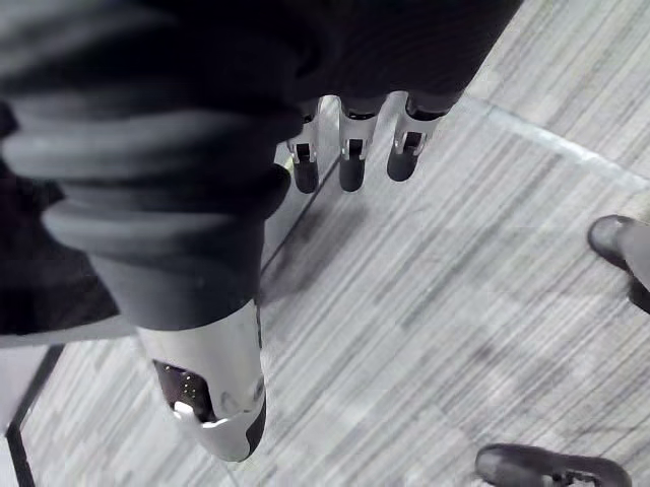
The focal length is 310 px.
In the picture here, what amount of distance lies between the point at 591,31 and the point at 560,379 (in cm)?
56.9

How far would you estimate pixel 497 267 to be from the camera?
0.53 metres

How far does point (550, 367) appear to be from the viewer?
0.48 metres

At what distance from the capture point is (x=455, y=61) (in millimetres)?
68

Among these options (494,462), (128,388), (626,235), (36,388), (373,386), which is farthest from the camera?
(36,388)

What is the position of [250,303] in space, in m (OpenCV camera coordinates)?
(-0.014, 0.011, 0.066)

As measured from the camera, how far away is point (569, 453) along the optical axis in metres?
0.45

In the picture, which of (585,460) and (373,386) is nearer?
(585,460)

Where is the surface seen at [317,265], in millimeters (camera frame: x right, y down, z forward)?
(2, 24, 699)

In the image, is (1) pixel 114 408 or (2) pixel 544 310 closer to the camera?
(2) pixel 544 310

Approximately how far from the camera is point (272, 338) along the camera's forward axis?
0.74 meters

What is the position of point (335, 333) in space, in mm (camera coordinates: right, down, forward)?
(41, 168, 653)

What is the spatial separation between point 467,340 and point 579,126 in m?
0.39

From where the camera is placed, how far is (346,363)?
0.63 m

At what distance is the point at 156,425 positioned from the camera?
89.3 centimetres

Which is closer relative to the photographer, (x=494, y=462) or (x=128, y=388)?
(x=494, y=462)

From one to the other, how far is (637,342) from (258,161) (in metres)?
0.62

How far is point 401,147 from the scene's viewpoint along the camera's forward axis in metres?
0.15

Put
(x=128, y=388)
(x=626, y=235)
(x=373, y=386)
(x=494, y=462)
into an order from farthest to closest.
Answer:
(x=128, y=388) > (x=373, y=386) > (x=494, y=462) > (x=626, y=235)

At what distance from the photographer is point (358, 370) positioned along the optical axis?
0.62 metres

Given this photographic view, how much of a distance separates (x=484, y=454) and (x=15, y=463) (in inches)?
68.64

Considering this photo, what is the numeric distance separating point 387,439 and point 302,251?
1.378 feet

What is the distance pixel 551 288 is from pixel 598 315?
6.8 cm
